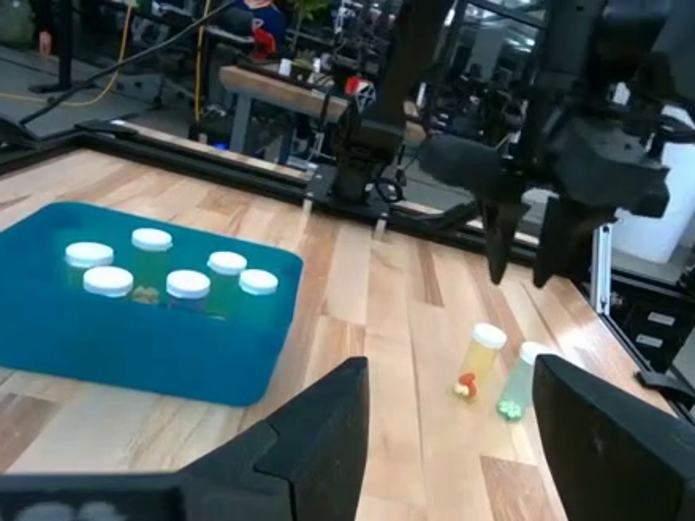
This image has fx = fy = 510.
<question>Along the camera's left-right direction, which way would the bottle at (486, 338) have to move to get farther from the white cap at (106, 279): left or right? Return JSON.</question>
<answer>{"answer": "right"}</answer>
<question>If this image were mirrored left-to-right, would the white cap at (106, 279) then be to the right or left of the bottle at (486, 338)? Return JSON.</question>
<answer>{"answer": "right"}</answer>
